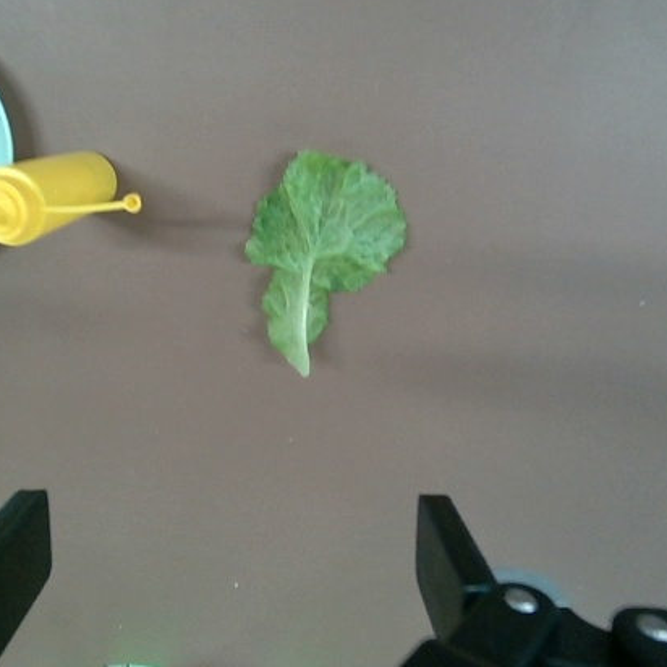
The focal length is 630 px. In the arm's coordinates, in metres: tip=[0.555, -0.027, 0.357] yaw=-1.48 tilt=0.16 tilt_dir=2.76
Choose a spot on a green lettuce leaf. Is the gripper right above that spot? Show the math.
Green lettuce leaf: at (329, 230)
Spot straight below the gripper: (293, 247)
Error right in the picture ≈ 0.028 m
Error up in the picture ≈ 0.013 m
Picture right, in the arm's axes = (cos(yaw), sin(yaw)) = (cos(-1.48), sin(-1.48)) = (0.091, -0.996)
Picture up, in the arm's axes = (-sin(yaw), cos(yaw)) = (0.996, 0.091)
Move = error right * picture right + error up * picture up = 0.028 * (0.091, -0.996) + 0.013 * (0.996, 0.091) = (0.015, -0.027) m
Target = tip + move = (0.555, -0.027) + (0.015, -0.027) = (0.570, -0.054) m
Distance to move = sqrt(0.015^2 + (-0.027)^2) = 0.031 m
Lined up (within 0.02 m)? 0.031 >= 0.02, so no
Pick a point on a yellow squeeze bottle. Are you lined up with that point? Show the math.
Yellow squeeze bottle: at (20, 201)
Spot straight below the gripper: (293, 247)
Error right in the picture ≈ -0.153 m
Error up in the picture ≈ 0.054 m
Picture right, in the arm's axes = (cos(yaw), sin(yaw)) = (cos(-1.48), sin(-1.48)) = (0.091, -0.996)
Picture up, in the arm's axes = (-sin(yaw), cos(yaw)) = (0.996, 0.091)
Move = error right * picture right + error up * picture up = -0.153 * (0.091, -0.996) + 0.054 * (0.996, 0.091) = (0.040, 0.157) m
Target = tip + move = (0.555, -0.027) + (0.040, 0.157) = (0.595, 0.130) m
Distance to move = sqrt(0.040^2 + 0.157^2) = 0.162 m
Lined up (within 0.02 m)? 0.162 >= 0.02, so no
